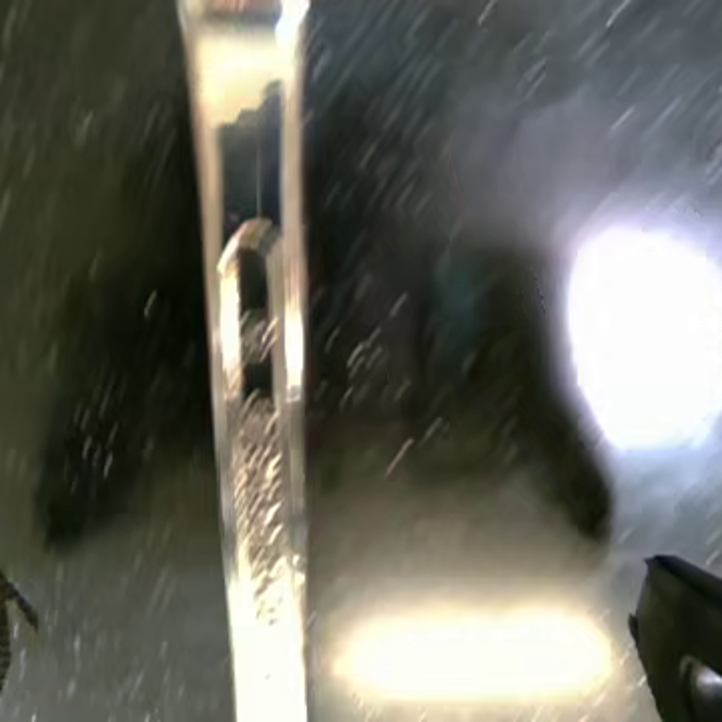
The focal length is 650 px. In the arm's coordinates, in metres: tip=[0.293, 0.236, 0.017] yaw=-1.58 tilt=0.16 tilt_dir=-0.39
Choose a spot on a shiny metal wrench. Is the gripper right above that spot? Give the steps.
Shiny metal wrench: pixel (245, 404)
Where the gripper would land: (309, 561)
Gap right in the image ≈ -0.009 m
Gap up in the image ≈ 0.028 m
Image right, in the arm's axes = (cos(yaw), sin(yaw)) = (cos(-1.58), sin(-1.58)) = (-0.009, -1.000)
Image up, in the arm's axes = (-sin(yaw), cos(yaw)) = (1.000, -0.009)
Move = gap right × image right + gap up × image up = -0.009 × (-0.009, -1.000) + 0.028 × (1.000, -0.009) = (0.028, 0.009) m
Goal = tip + move = (0.293, 0.236) + (0.028, 0.009) = (0.321, 0.245) m
Length of the move = √(0.028² + 0.009²) = 0.029 m
Lined up (within 0.02 m)? 0.029 ≥ 0.02, so no
